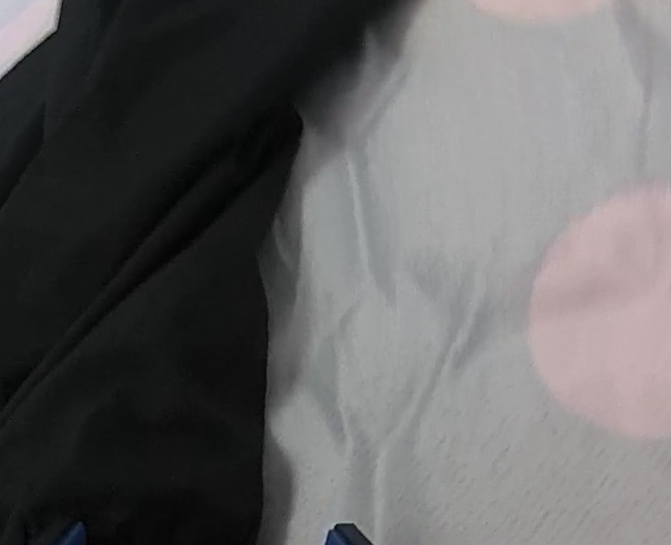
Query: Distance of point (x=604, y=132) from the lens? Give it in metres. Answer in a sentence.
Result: Point (x=604, y=132) appears at a camera distance of 0.203 m.
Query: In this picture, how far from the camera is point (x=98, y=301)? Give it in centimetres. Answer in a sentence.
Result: From where the picture was taken, point (x=98, y=301) is about 20.5 cm away.
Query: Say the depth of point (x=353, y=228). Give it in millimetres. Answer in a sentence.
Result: Looking through the camera, point (x=353, y=228) is about 226 mm away.
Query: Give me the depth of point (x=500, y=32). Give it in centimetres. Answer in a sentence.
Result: The depth of point (x=500, y=32) is 24.2 cm.
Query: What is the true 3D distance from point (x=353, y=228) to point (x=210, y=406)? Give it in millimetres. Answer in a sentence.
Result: The actual distance between point (x=353, y=228) and point (x=210, y=406) is close to 85 mm.
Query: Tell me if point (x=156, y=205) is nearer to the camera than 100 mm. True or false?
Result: false
